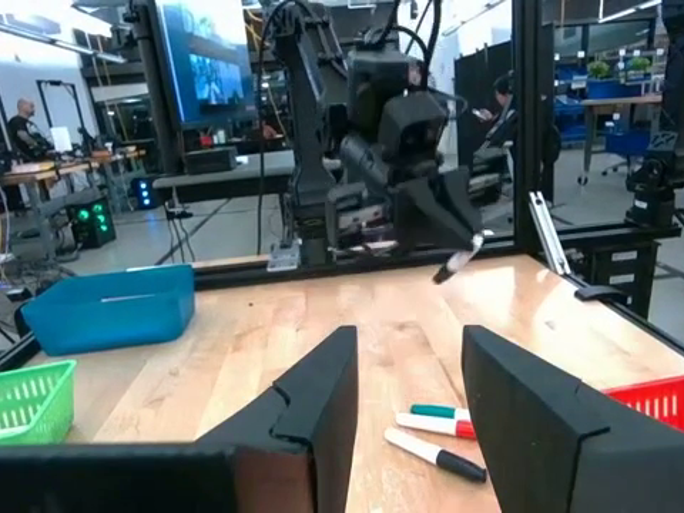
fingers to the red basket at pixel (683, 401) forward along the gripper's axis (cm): 17
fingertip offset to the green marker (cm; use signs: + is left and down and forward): (-5, 20, 23)
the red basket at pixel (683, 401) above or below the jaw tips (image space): below
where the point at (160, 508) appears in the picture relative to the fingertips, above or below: below
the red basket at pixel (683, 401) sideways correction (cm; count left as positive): -21
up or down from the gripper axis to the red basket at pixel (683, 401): down
